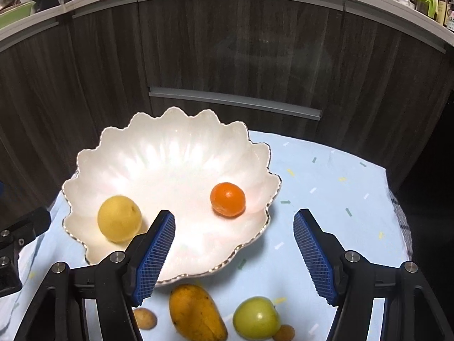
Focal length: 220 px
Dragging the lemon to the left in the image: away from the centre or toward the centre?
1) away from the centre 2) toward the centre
1
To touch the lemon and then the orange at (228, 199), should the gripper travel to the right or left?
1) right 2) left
1
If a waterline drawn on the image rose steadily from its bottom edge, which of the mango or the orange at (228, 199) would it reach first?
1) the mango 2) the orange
1
